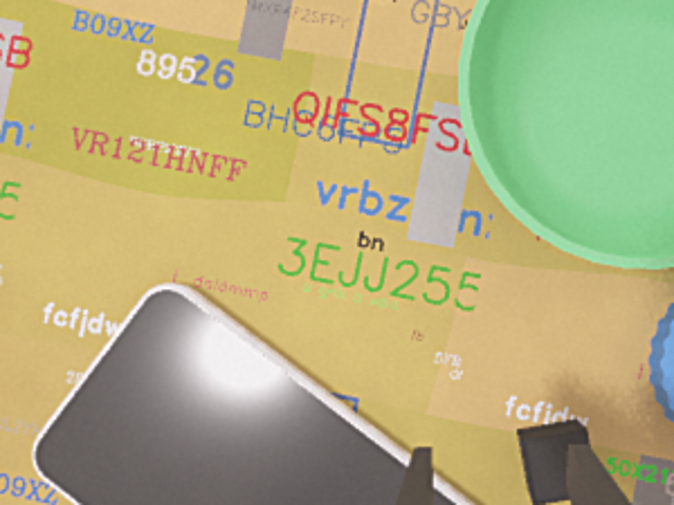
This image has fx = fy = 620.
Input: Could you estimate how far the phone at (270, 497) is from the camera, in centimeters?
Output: approx. 19.9 cm
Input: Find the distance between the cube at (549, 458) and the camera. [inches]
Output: approx. 6.7 in
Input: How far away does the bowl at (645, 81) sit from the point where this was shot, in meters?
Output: approx. 0.190 m
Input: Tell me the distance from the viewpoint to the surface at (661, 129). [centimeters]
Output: approx. 18.8 cm
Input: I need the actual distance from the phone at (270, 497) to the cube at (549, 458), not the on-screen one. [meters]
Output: approx. 0.090 m
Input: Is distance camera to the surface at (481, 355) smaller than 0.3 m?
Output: yes
